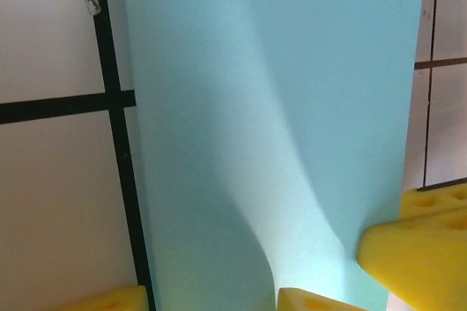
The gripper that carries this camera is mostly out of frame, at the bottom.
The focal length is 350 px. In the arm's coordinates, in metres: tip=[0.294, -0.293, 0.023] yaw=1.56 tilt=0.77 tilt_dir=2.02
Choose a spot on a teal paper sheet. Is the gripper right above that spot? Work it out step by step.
Teal paper sheet: at (273, 70)
Where the gripper would land: (200, 298)
Offset right in the picture ≈ 0.017 m
Offset up in the picture ≈ 0.062 m
Picture right, in the arm's axes = (cos(yaw), sin(yaw)) = (cos(1.56), sin(1.56)) = (0.011, 1.000)
Picture up, in the arm's axes = (-sin(yaw), cos(yaw)) = (-1.000, 0.011)
Move = offset right * picture right + offset up * picture up = 0.017 * (0.011, 1.000) + 0.062 * (-1.000, 0.011) = (-0.062, 0.018) m
Target = tip + move = (0.294, -0.293) + (-0.062, 0.018) = (0.232, -0.275) m
Distance to move = sqrt((-0.062)^2 + 0.018^2) = 0.065 m
Lined up (within 0.02 m)? 0.065 >= 0.02, so no
